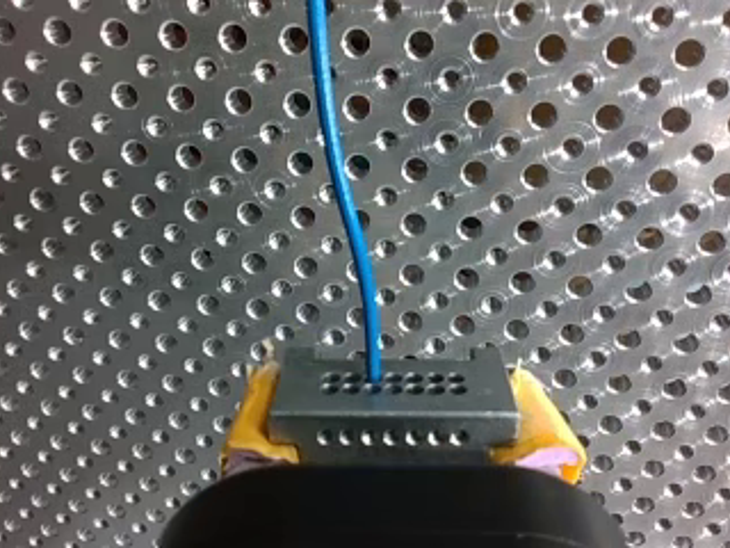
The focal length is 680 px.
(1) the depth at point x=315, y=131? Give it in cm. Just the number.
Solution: 23.4
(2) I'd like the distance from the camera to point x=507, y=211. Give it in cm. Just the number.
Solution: 23.6
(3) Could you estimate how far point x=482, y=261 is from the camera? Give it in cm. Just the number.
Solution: 24.6
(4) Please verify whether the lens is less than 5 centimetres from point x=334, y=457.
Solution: No.
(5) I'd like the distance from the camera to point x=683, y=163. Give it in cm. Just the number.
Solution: 21.9
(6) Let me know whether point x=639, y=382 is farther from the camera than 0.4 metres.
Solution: No.
